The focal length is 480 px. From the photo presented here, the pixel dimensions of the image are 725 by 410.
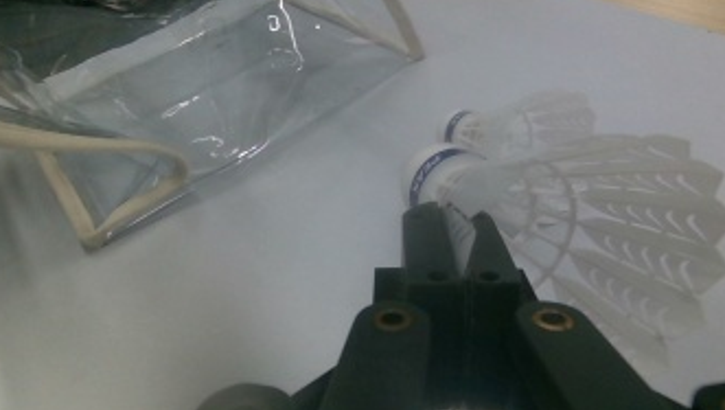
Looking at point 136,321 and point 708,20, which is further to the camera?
point 708,20

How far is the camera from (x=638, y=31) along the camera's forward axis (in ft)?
1.00

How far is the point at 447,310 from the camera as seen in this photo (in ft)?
0.26

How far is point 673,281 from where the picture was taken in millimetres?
132

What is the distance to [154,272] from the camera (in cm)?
25.4

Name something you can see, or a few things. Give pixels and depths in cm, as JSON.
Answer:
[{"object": "shuttlecock", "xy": [581, 207], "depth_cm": 14.6}]

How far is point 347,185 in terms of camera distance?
0.27 m

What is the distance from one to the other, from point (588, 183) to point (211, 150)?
240mm

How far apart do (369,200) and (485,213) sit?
0.14m

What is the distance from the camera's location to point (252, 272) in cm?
23.9

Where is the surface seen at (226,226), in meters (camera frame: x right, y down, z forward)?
(-0.073, 0.012, 0.266)

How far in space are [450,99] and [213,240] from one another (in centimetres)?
16.4

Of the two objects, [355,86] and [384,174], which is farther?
[355,86]

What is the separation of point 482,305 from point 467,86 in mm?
252

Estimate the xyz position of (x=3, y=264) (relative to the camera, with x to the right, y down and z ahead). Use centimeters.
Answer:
(-20.4, 3.4, 28.6)

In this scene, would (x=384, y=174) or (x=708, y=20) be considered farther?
(x=708, y=20)

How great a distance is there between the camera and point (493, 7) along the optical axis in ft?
1.21

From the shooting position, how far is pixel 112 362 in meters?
0.22
